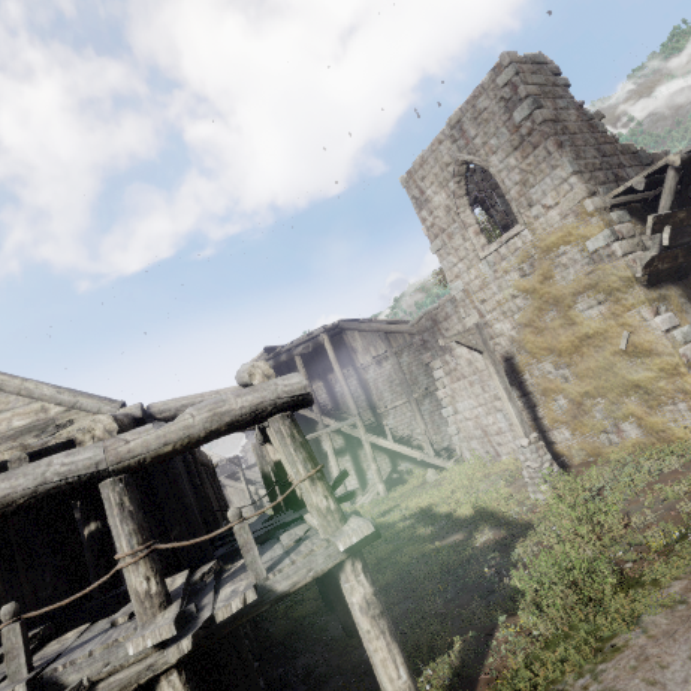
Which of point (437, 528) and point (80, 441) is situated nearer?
point (80, 441)

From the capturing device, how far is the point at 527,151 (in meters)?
13.2

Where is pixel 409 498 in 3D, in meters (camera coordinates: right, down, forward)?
(2.92, 6.91, 22.55)

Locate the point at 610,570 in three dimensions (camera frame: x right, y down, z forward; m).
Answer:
(4.26, 3.56, 7.99)

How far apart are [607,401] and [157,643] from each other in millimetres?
12160

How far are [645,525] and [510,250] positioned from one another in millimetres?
8272

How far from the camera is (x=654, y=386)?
39.8 ft

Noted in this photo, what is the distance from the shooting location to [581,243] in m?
12.6

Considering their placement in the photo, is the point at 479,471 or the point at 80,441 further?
the point at 479,471

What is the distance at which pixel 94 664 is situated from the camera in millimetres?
5698

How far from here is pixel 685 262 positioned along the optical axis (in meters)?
12.3

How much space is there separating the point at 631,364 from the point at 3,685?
533 inches

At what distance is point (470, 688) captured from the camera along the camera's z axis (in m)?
7.33

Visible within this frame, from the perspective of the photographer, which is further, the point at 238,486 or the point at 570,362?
the point at 238,486

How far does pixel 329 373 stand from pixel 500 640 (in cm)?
2285

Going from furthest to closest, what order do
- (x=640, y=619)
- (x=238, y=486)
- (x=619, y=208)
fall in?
(x=238, y=486) → (x=619, y=208) → (x=640, y=619)

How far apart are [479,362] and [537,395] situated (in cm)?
385

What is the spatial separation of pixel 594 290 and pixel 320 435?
18.9 meters

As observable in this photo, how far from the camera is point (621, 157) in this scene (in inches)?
532

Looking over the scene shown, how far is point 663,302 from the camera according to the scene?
471 inches

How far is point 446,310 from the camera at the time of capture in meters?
19.8

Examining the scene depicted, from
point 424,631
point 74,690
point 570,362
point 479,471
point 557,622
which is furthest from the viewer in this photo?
point 479,471

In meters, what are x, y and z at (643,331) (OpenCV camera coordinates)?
(7.43, -0.40, 11.92)
